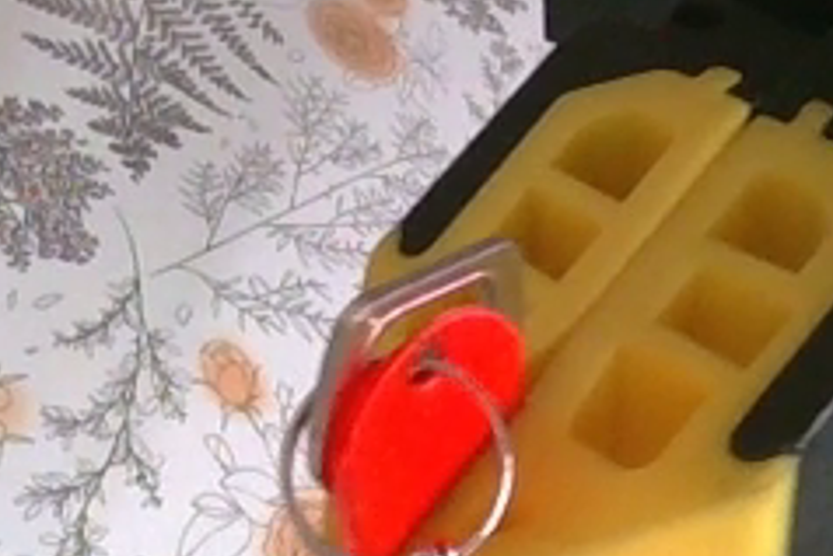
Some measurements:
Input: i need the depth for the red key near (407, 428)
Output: 4.5 inches
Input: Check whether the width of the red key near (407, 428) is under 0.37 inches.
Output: nope
